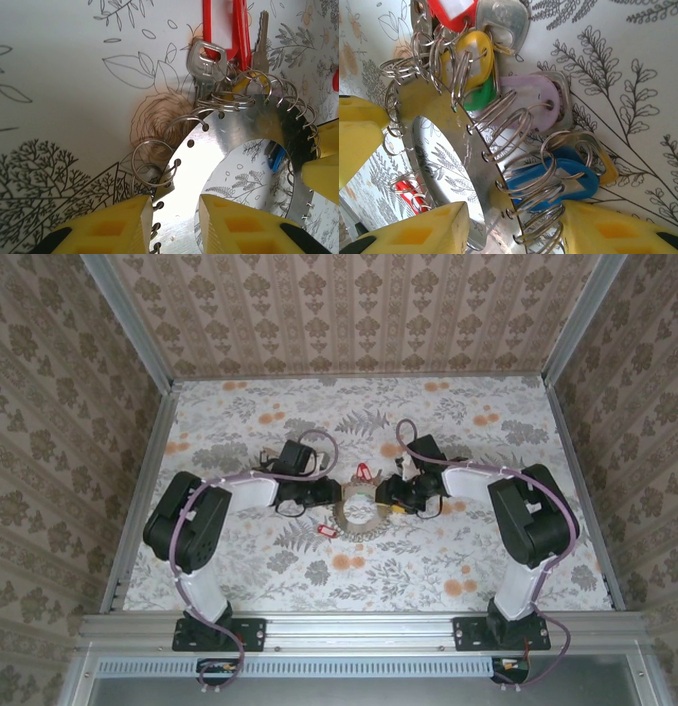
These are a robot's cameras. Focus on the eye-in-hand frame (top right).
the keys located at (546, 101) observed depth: 84 mm
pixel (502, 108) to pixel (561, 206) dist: 49 mm
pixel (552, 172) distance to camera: 83 mm
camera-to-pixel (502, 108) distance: 98 mm
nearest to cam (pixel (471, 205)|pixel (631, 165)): pixel (631, 165)
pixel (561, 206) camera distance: 88 mm
